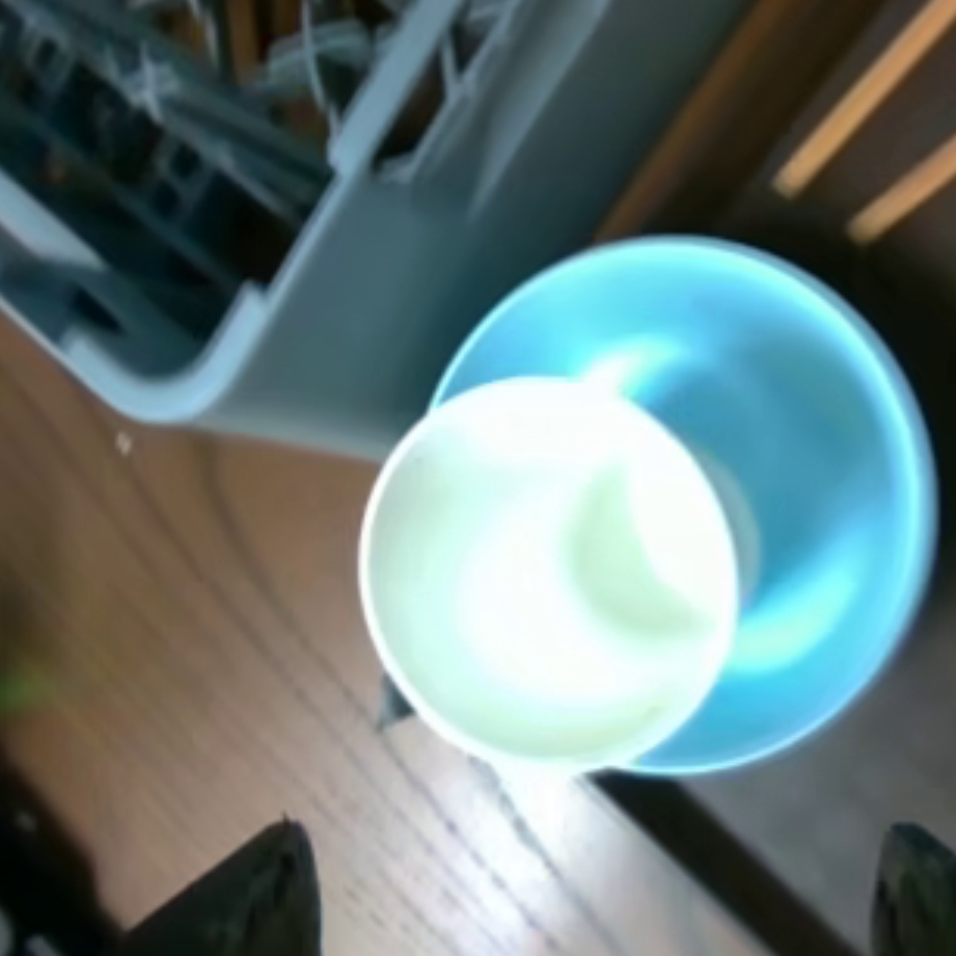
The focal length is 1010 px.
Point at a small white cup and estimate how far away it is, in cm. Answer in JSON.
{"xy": [518, 565], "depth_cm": 21.5}
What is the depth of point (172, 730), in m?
0.335
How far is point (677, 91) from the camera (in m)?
0.264
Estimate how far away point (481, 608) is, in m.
0.213
